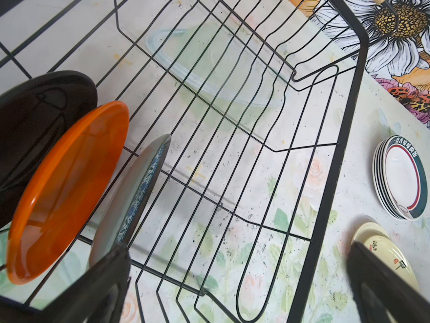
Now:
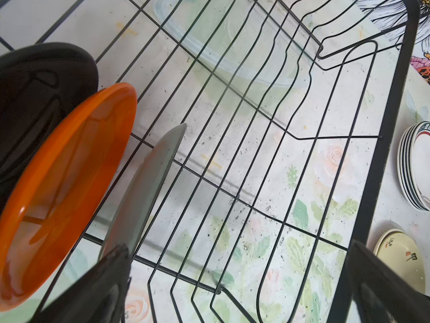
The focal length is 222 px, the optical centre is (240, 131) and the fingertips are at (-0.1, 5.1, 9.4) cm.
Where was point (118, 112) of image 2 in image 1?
[113, 127]
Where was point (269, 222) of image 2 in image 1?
[251, 229]
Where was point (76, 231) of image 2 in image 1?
[72, 232]
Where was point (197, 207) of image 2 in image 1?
[183, 214]
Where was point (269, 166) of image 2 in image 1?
[248, 177]
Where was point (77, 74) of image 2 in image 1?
[80, 95]
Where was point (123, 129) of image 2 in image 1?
[116, 141]
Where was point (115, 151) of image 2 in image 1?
[109, 162]
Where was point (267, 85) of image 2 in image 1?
[245, 105]
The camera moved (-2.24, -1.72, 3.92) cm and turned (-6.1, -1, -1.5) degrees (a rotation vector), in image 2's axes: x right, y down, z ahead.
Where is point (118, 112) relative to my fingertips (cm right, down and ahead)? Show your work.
Same point in image 1: (113, 127)
Lens distortion: small, but non-square pixels can throw off triangulation
Estimated depth ≈ 19.8 cm
Right of the camera ≈ -10.9 cm
Down from the camera ≈ -1.5 cm
Offset = (right, down, depth) − fingertips = (-10.9, -1.5, 19.8) − (-0.1, 5.1, 9.4) = (-10.8, -6.6, 10.4) cm
Between the fingers? no
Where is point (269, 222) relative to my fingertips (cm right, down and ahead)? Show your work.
Same point in image 1: (251, 229)
Lens distortion: small
Corrected for the turn = (251, 229) rotated by (6.1, 1, 1.5) degrees = (252, 202)
Shift in y = 202 − 222 = -20 px
Pixels from centre = 202 − 131 = 71 px
Depth = (focal length × move down − pixels from centre × move ahead) / shift = (222 × (-1.72) − 71 × 3.92) / (-20) = (-381.84 − 278.32) / (-20) = -660.16 / (-20) = 33.0 cm
Right of the camera ≈ 4.4 cm
Down from the camera ≈ 12.7 cm
Offset = (right, down, depth) − fingertips = (4.4, 12.7, 33.0) − (-0.1, 5.1, 9.4) = (4.5, 7.6, 23.6) cm
Between the fingers? no
